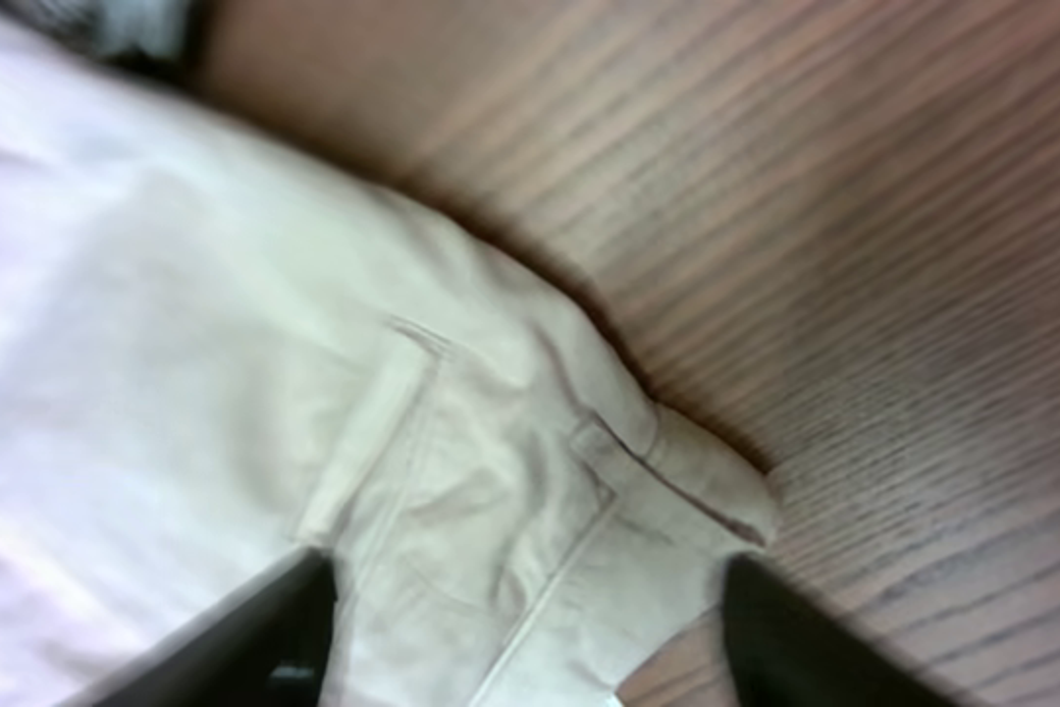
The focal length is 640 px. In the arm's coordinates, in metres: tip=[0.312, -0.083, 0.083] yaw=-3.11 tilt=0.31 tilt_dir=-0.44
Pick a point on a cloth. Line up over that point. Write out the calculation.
Cloth: at (242, 372)
Where the gripper would land: (610, 401)
Offset right in the picture ≈ -0.116 m
Offset up in the picture ≈ -0.003 m
Picture right, in the arm's axes = (cos(yaw), sin(yaw)) = (cos(-3.11), sin(-3.11)) = (-1.000, -0.032)
Picture up, in the arm's axes = (-sin(yaw), cos(yaw)) = (0.032, -1.000)
Move = offset right · picture right + offset up · picture up = -0.116 · (-1.000, -0.032) + (-0.003) · (0.032, -1.000) = (0.116, 0.007) m
New position = tip + move = (0.312, -0.083) + (0.116, 0.007) = (0.428, -0.076) m
Length of the move = √(0.116² + 0.007²) = 0.116 m
Lined up already (within 0.02 m)? 0.116 ≥ 0.02, so no
